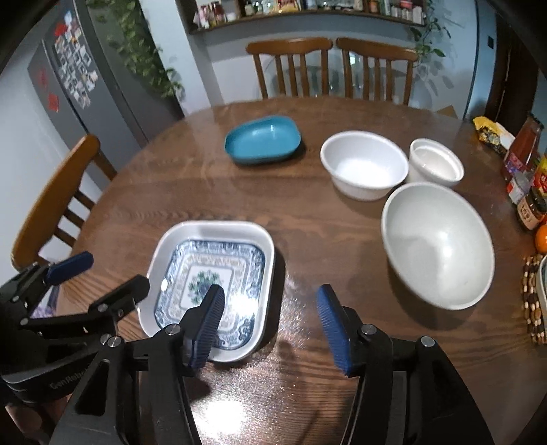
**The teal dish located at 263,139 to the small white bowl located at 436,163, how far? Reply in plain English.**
About 29.5 cm.

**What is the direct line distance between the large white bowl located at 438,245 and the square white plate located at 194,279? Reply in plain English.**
It's about 28.6 cm.

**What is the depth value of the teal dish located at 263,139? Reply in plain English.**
Looks like 36.0 cm.

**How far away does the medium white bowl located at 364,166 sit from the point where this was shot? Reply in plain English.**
I'd estimate 27.6 cm.

